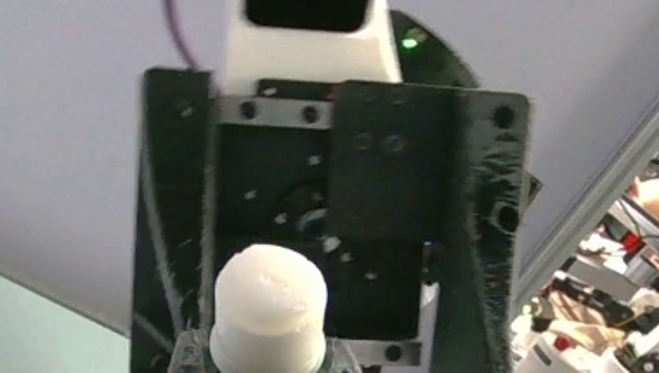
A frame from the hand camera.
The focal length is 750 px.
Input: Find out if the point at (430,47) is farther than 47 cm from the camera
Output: no
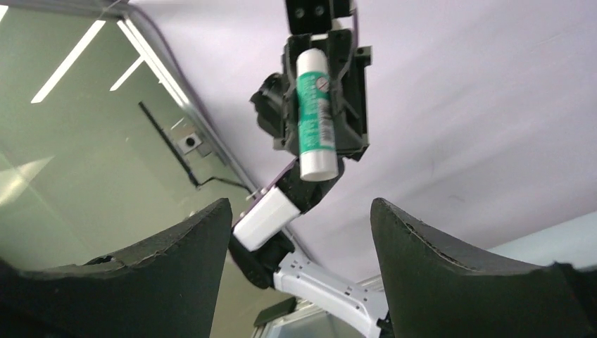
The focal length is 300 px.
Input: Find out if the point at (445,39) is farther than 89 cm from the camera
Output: no
